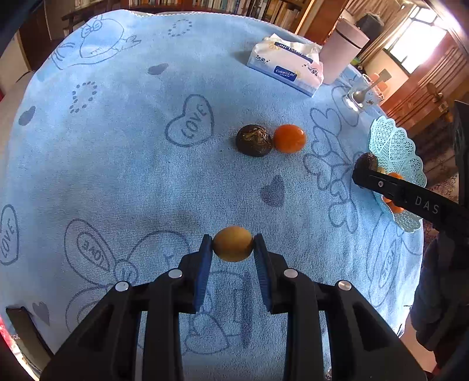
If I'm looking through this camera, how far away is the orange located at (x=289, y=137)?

7.6 inches

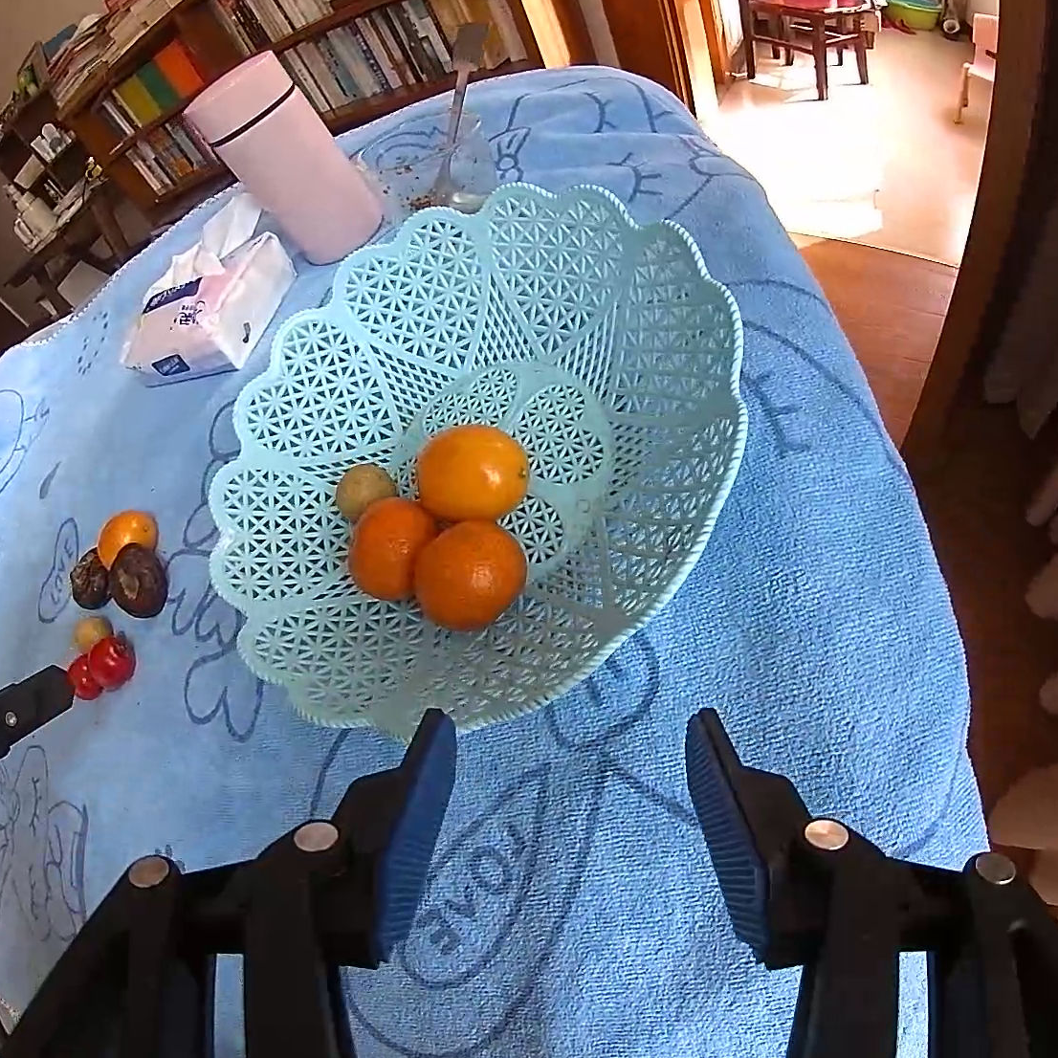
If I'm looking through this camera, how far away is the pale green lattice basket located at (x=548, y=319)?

9.1 inches

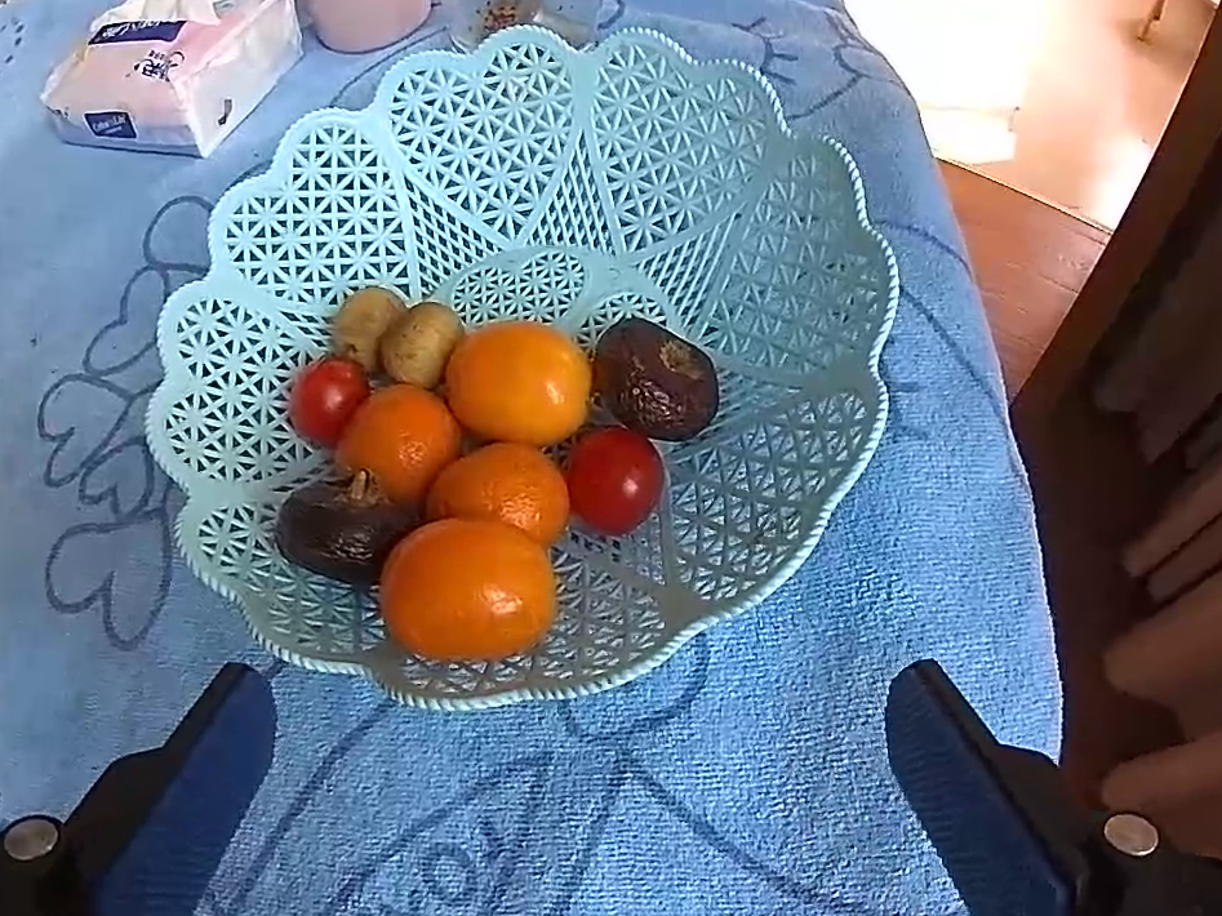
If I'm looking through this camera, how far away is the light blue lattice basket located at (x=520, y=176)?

10.7 inches

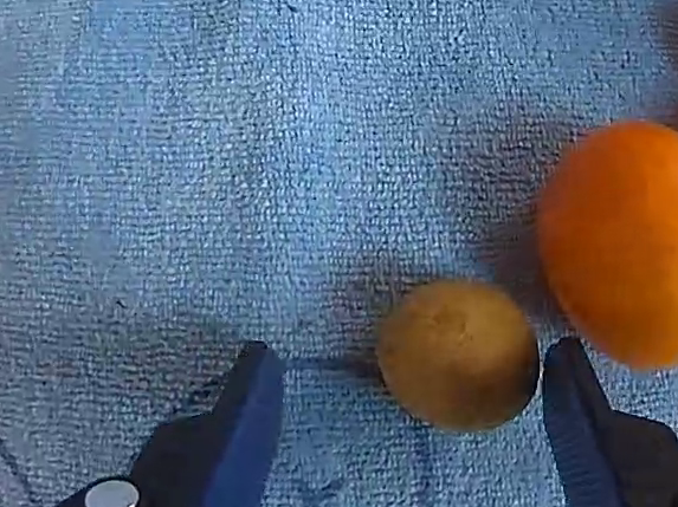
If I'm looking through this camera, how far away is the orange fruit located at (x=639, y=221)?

4.5 inches

